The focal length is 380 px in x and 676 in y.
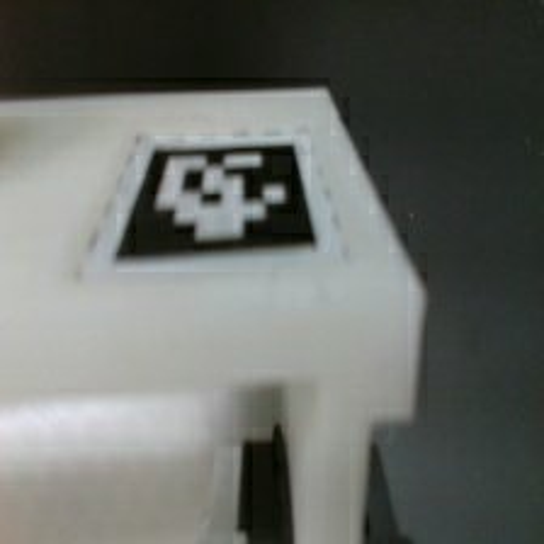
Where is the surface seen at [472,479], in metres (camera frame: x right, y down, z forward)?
(0.091, 0.056, 0.179)

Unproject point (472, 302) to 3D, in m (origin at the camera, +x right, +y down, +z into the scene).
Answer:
(0.082, 0.008, 0.161)

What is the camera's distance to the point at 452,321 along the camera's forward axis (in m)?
0.162

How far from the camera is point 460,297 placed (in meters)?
0.160

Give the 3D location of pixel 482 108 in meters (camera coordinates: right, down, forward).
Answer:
(0.078, -0.034, 0.145)

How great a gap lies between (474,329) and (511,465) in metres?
0.048

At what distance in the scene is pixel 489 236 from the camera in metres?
0.156

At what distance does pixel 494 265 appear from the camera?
159 mm

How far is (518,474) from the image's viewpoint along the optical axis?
0.182m

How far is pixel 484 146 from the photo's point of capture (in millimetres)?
148

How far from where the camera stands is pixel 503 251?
158mm

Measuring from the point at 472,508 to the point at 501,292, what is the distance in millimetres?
62

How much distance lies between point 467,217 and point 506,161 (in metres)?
0.019

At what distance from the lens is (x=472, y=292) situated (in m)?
0.160

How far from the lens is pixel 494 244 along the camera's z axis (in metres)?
0.157

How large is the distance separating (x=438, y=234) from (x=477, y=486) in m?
0.077
